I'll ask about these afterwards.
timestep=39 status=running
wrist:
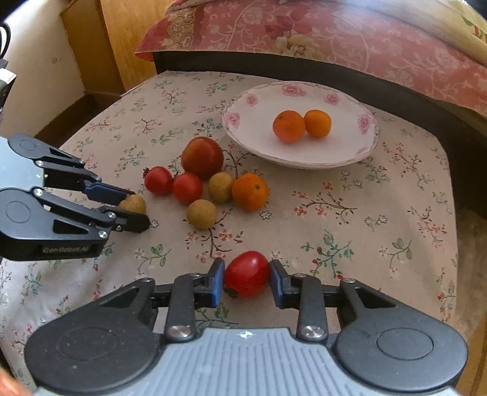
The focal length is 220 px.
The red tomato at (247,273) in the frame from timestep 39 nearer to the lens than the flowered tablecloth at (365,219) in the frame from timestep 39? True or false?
true
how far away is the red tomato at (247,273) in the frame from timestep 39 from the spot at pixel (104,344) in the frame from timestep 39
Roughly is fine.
96 millimetres
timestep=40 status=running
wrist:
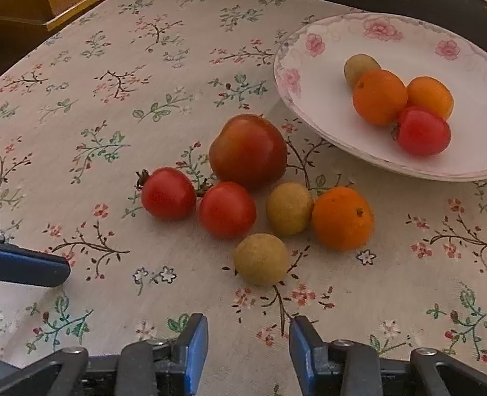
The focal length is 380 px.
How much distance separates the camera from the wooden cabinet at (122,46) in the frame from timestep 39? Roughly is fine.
583 millimetres
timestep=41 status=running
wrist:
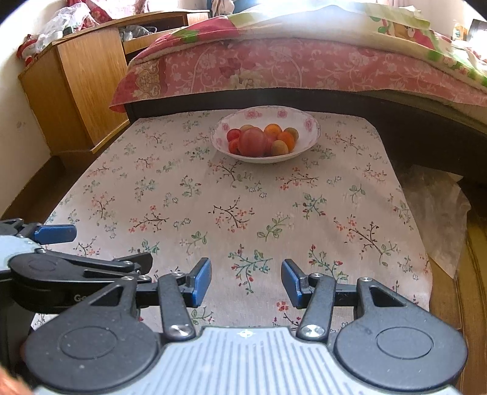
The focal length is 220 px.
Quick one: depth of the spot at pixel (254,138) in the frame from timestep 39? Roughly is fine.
251 millimetres
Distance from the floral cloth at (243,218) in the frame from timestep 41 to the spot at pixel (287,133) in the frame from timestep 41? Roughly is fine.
156 millimetres
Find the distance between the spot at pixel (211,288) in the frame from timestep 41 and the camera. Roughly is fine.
224 millimetres
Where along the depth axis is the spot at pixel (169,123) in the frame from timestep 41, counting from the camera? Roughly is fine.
496 millimetres
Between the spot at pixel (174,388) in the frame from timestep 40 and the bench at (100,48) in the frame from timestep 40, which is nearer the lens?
the spot at pixel (174,388) in the frame from timestep 40
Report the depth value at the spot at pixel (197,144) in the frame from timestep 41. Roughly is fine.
406 millimetres
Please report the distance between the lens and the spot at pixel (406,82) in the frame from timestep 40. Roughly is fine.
268 millimetres
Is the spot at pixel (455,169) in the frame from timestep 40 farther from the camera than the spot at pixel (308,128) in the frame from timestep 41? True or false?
false
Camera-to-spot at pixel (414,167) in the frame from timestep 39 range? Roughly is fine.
220 millimetres
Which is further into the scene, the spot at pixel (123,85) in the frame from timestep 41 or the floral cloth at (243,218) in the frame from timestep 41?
the spot at pixel (123,85) in the frame from timestep 41
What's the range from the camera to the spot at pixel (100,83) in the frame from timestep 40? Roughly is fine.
306 millimetres
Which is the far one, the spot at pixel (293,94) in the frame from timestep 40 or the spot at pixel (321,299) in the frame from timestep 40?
the spot at pixel (293,94) in the frame from timestep 40
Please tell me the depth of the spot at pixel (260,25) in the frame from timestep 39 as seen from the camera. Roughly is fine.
295 millimetres
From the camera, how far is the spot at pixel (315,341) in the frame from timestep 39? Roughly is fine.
55 millimetres
